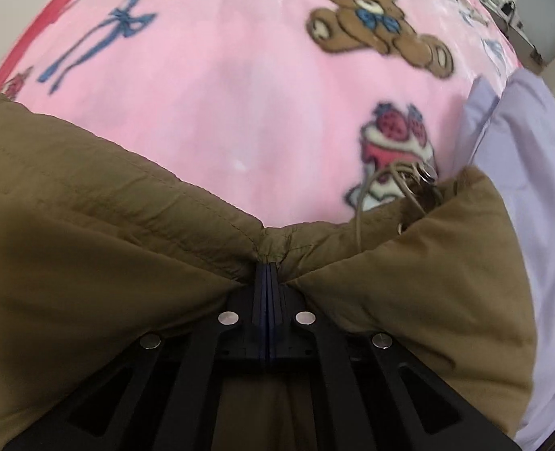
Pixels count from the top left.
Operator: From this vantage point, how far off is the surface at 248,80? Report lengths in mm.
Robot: 206
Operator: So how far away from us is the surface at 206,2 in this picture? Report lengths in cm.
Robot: 23.6
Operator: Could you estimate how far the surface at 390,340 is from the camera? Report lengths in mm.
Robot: 71
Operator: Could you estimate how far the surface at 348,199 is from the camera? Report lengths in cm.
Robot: 18.6
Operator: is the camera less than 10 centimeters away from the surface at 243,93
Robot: Nope.
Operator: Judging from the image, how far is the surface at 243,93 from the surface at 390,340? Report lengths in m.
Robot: 0.217
